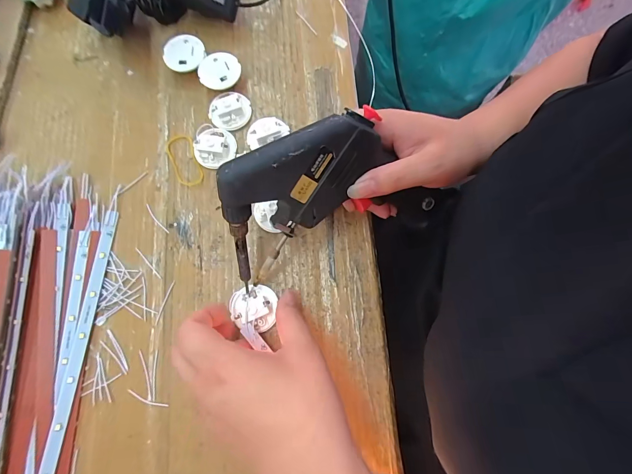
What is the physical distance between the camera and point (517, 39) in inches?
23.15

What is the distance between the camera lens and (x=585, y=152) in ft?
0.53

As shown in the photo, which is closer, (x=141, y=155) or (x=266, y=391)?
(x=266, y=391)

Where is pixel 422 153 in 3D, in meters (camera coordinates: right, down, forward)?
(0.074, -0.058, 0.223)

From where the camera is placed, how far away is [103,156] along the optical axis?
0.979 feet

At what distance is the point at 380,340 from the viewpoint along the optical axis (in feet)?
0.85

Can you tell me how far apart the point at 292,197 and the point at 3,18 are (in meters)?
0.39

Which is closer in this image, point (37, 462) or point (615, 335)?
point (615, 335)

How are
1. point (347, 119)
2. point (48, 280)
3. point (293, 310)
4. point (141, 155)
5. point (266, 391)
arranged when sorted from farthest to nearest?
point (141, 155), point (48, 280), point (293, 310), point (347, 119), point (266, 391)

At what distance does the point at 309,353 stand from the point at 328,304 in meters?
0.07

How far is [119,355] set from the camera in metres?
0.26

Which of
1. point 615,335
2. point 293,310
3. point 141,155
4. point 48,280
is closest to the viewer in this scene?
point 615,335

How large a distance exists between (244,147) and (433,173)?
0.559 feet

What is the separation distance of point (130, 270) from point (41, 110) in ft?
0.62

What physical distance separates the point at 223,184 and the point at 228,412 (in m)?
0.13

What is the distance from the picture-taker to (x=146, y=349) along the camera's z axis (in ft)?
0.86

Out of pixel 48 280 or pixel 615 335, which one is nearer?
pixel 615 335

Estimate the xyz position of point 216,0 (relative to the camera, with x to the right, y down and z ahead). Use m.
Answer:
(-0.093, -0.221, 0.300)

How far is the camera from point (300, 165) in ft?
0.68

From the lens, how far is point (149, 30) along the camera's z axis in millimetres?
330

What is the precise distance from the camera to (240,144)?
29.8 cm

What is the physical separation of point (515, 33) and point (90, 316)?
759 millimetres

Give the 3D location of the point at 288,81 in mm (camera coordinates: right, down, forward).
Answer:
(-27, -152, 313)
